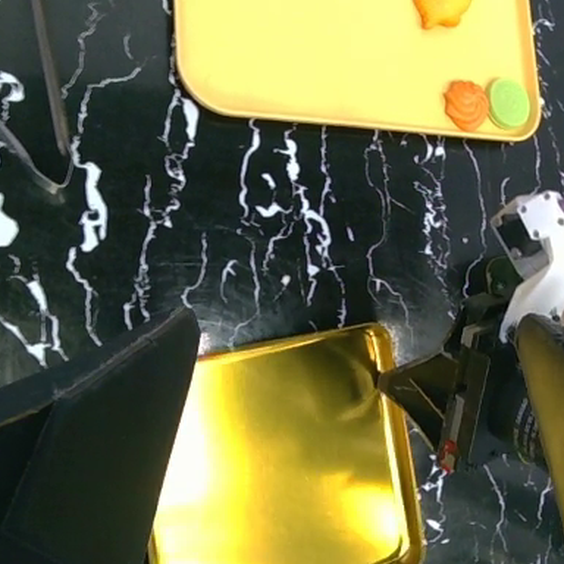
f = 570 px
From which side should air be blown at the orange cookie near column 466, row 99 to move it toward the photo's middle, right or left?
Right

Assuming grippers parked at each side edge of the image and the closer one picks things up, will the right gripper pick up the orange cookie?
Yes

